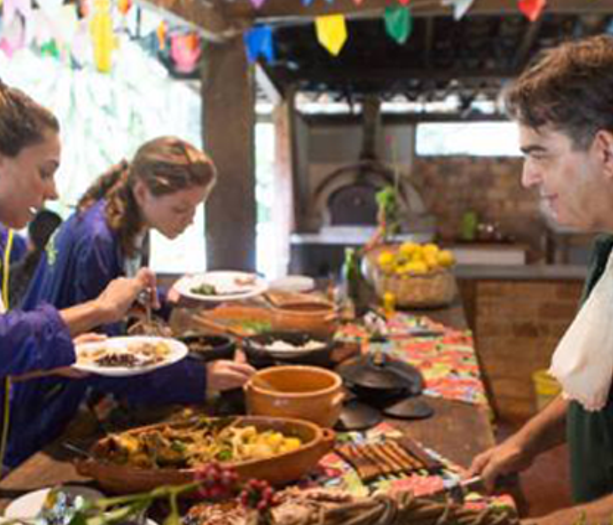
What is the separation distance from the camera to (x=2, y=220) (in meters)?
1.80

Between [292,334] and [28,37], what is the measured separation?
7.90ft

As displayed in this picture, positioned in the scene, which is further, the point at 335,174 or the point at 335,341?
the point at 335,174

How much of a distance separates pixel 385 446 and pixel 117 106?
546 cm

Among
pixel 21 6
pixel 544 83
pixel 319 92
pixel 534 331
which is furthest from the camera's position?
pixel 319 92

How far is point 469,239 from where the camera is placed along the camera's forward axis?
31.6ft

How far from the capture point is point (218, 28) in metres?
4.69

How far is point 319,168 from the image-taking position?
1032 centimetres

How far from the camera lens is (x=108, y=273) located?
2.30m

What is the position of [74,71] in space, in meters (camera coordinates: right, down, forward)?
(-1.76, -1.45, 5.38)

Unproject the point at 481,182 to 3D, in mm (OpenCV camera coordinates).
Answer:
(2495, -1146, 9959)

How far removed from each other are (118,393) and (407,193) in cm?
830

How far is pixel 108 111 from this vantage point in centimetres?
618

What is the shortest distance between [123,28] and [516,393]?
337 cm

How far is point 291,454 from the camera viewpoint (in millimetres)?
1321

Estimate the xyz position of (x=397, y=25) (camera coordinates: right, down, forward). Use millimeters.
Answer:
(566, -1476, 4365)

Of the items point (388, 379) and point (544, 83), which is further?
point (388, 379)

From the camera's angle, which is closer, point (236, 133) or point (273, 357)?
point (273, 357)

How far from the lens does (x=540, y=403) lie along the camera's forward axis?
408 centimetres

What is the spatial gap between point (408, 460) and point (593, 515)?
1.47 ft

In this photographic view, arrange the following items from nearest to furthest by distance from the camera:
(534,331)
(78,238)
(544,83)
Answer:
(544,83), (78,238), (534,331)

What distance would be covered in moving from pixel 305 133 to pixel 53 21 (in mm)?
7272

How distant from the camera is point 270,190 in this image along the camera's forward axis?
406 inches
